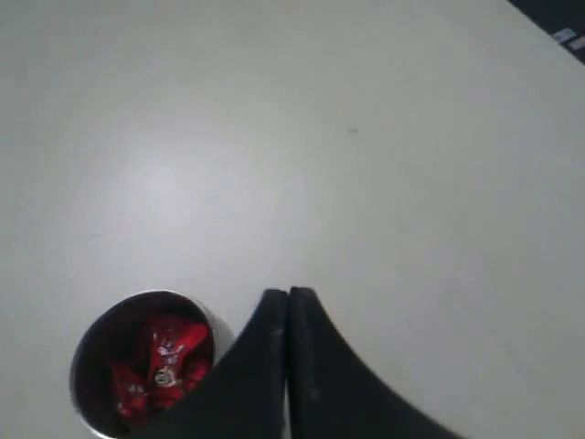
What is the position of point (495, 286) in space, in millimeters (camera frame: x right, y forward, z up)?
(129, 286, -54)

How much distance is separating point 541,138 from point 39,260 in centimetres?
37.3

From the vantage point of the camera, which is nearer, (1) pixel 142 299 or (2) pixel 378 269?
(1) pixel 142 299

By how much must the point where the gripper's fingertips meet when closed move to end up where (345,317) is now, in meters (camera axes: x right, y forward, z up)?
(0.034, 0.162, -0.042)

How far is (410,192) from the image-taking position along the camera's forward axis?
0.324 meters

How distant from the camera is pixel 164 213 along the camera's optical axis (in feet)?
1.079

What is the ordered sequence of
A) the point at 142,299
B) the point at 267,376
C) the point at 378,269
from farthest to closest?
the point at 378,269
the point at 142,299
the point at 267,376

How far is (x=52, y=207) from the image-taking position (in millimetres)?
339

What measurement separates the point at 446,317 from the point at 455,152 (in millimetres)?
126

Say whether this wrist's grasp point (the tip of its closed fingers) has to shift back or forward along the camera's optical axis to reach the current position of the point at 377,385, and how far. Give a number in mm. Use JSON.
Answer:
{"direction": "back", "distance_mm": 46}

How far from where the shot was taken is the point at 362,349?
27.3cm

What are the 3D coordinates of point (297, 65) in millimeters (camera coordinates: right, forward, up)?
(5, 394, 118)

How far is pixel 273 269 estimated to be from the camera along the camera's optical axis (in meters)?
0.302

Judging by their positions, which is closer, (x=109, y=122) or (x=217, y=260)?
(x=217, y=260)

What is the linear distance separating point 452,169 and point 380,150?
5.3cm

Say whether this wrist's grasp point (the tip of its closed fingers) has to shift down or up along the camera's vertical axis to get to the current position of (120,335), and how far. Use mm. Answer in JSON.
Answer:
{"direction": "down", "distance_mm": 36}

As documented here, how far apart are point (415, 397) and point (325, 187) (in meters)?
0.148

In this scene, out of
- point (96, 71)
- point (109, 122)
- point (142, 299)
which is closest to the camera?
point (142, 299)

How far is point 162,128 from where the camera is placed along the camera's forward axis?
14.55 inches

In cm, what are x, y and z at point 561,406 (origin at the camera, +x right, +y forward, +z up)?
(14.9, 25.0, -11.4)

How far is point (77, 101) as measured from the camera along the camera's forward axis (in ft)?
1.283

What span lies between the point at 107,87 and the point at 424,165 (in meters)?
0.277

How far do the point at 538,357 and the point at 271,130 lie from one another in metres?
0.237

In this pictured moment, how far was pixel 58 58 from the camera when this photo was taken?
42.1cm

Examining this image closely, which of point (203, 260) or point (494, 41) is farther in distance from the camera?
point (494, 41)

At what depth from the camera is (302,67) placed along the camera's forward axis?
39.3 cm

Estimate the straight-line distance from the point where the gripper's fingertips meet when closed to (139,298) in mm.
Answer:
126
